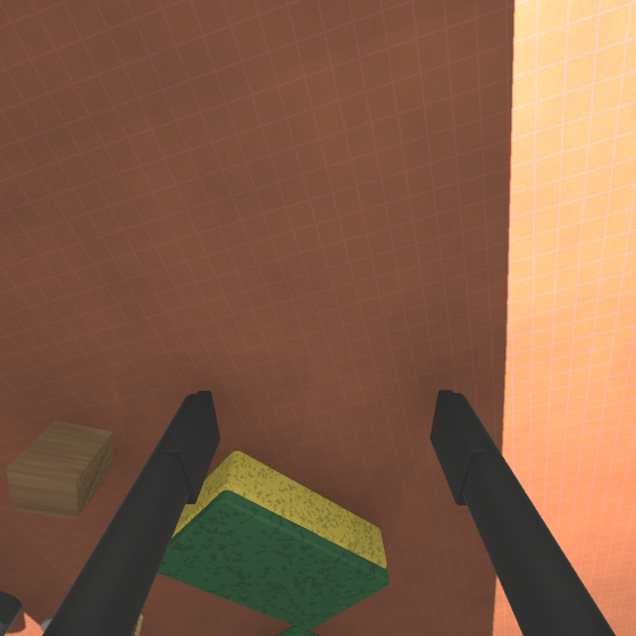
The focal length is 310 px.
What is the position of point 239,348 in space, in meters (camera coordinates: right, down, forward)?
(-0.032, 0.012, 0.129)

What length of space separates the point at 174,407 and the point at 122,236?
0.08m

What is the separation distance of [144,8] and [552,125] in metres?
0.12

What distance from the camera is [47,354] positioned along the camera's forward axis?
12.9 cm

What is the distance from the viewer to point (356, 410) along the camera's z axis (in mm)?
144

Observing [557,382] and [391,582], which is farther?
[391,582]

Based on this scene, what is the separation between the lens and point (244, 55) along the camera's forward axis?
88 mm

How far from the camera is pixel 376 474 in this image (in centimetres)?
16.2

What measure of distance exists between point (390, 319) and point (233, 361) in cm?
6.7

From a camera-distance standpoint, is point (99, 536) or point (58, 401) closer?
point (58, 401)

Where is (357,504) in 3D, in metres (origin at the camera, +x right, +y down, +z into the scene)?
(0.021, 0.102, 0.173)

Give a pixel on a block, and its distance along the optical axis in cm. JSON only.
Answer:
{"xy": [60, 470], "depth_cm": 12.6}

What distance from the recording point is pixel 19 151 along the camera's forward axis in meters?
0.10

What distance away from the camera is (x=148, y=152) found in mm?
98

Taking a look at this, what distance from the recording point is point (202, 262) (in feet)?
0.37

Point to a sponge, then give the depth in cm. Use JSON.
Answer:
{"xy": [275, 546], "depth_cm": 14.2}

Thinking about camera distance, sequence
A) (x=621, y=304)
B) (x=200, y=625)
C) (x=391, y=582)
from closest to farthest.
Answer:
(x=621, y=304) < (x=391, y=582) < (x=200, y=625)

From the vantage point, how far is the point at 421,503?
173 mm

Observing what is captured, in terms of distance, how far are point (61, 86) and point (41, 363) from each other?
104 mm
